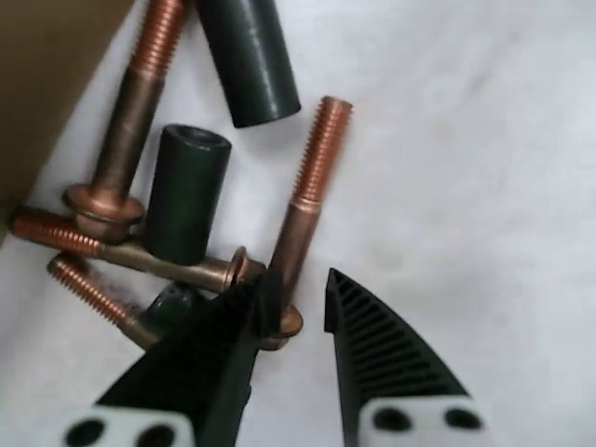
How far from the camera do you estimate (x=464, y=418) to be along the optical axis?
0.254 ft

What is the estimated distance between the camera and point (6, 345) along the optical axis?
0.496 ft

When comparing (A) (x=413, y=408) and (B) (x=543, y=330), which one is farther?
(B) (x=543, y=330)

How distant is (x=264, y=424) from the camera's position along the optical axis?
0.155m

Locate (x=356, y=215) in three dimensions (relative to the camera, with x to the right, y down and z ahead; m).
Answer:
(0.017, -0.002, 0.125)

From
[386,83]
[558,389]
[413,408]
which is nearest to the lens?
[413,408]

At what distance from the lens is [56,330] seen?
14.8cm

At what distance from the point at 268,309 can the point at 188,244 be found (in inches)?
1.18

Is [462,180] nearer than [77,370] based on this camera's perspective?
Yes

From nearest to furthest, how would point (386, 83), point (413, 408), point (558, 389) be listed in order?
1. point (413, 408)
2. point (386, 83)
3. point (558, 389)

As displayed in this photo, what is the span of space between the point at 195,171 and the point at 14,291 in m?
0.084

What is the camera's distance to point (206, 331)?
0.104 m

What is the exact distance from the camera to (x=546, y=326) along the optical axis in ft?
0.442

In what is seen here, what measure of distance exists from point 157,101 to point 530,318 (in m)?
0.130

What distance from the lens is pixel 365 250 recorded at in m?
0.129

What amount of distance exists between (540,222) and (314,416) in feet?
0.329

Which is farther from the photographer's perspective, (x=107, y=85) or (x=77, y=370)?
(x=77, y=370)

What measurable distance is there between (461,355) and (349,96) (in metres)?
0.092

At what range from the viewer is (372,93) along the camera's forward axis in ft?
0.369

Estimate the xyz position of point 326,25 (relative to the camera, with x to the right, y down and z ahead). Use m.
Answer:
(0.007, -0.050, 0.107)

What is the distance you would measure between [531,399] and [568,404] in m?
0.014

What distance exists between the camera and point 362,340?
0.099m

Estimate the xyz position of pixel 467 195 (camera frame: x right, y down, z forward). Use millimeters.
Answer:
(48, -8, 120)
